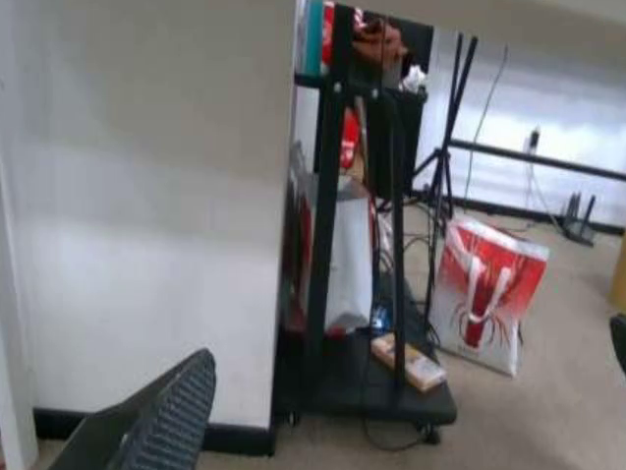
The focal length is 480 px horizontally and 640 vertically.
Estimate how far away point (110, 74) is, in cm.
73.1
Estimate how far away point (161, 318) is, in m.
0.87
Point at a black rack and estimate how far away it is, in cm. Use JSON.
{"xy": [325, 376], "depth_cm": 109.5}
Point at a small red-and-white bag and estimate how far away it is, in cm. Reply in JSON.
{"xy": [492, 269], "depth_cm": 135.3}
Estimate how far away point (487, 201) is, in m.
3.06
